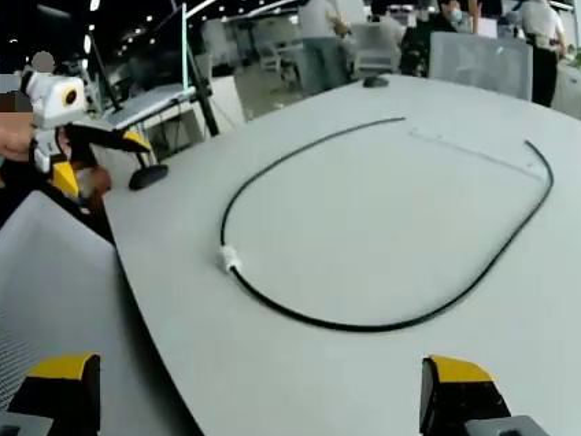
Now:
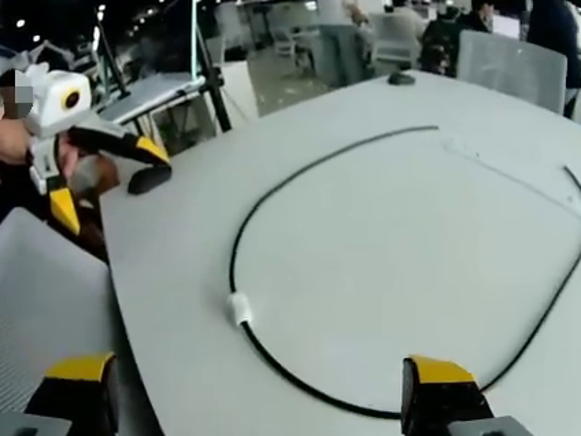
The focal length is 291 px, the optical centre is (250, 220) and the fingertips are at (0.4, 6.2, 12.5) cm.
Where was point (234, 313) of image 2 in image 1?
[224, 262]
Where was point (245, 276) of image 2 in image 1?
[235, 239]
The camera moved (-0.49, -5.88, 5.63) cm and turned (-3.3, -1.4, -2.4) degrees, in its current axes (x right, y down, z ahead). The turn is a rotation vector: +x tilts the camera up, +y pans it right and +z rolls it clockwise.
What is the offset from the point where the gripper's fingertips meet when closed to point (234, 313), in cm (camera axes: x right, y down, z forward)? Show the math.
Match in image 1: (224, 262)
Lens distortion: small
With the camera's turn undone = (224, 262) rotated by (3.3, 1.4, 2.4) degrees = (230, 244)
Disparity in y = 244 - 313 = -69 px
Pixels from centre = 244 - 220 = 24 px
Depth = (focal length * move down - pixels from centre * move ahead) / disparity = (291 * (-5.88) - 24 * 5.63) / (-69) = (-1711.08 - 135.12) / (-69) = -1846.2 / (-69) = 26.8 cm
Right of the camera ~ -1.5 cm
Down from the camera ~ 8.9 cm
Offset = (right, down, depth) - fingertips = (-1.5, 8.9, 26.8) - (0.4, 6.2, 12.5) = (-1.9, 2.7, 14.3) cm
Between the fingers? no
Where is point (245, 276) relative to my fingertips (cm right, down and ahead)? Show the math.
Match in image 1: (235, 239)
Lens distortion: small
With the camera's turn undone = (235, 239) rotated by (3.3, 1.4, 2.4) degrees = (242, 222)
Disparity in y = 222 - 276 = -54 px
Pixels from centre = 222 - 220 = 2 px
Depth = (focal length * move down - pixels from centre * move ahead) / disparity = (291 * (-5.88) - 2 * 5.63) / (-54) = (-1711.08 - 11.26) / (-54) = -1722.34 / (-54) = 31.9 cm
Right of the camera = (x - centre x) * depth / focal length = (245 - 250) * 31.9 / 291 = -0.5 cm
Down from the camera = (y - centre y) * depth / focal length = (276 - 220) * 31.9 / 291 = 6.1 cm
Offset = (right, down, depth) - fingertips = (-0.5, 6.1, 31.9) - (0.4, 6.2, 12.5) = (-0.9, -0.1, 19.4) cm
Between the fingers? no
